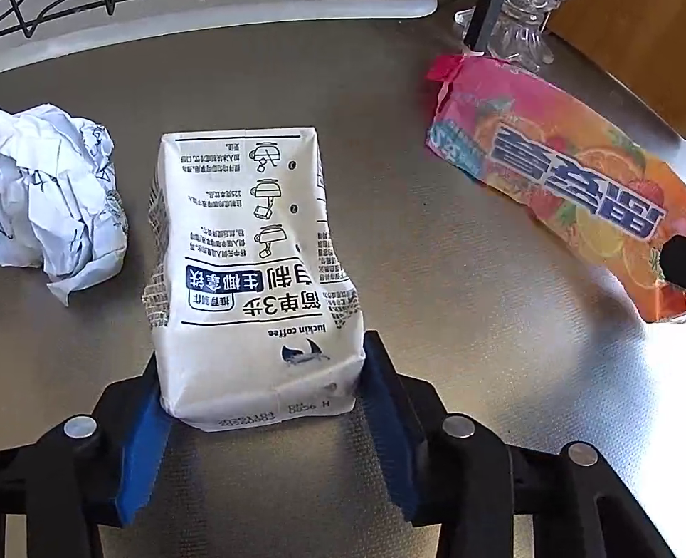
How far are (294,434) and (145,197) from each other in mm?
95

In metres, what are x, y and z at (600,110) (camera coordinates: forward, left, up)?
(0.226, -0.166, 0.098)

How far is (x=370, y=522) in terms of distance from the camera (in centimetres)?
11.1

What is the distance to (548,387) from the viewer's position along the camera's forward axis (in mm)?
137

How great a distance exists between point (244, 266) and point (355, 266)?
0.192ft

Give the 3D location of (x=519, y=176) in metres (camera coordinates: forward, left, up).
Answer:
(0.165, -0.073, 0.039)

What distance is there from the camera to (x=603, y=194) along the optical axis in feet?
0.456

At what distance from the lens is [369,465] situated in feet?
0.388

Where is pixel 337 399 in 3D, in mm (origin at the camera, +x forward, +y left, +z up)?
(106, 1, -30)

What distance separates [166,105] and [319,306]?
0.402ft

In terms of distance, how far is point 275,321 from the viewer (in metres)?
0.093

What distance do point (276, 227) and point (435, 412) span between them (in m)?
0.054

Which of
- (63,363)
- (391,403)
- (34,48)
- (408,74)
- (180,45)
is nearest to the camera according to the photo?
(391,403)

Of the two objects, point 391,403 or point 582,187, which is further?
point 582,187

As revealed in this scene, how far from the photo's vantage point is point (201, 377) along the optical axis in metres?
0.085

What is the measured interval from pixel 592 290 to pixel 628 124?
0.482 feet

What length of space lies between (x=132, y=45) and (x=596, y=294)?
0.240m

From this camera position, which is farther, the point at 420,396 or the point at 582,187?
the point at 582,187

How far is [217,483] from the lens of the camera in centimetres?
10.9

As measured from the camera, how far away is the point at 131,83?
16.5 centimetres

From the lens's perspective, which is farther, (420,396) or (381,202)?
(381,202)

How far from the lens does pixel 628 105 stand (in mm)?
239

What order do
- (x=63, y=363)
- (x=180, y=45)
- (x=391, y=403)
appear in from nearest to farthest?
(x=391, y=403), (x=63, y=363), (x=180, y=45)
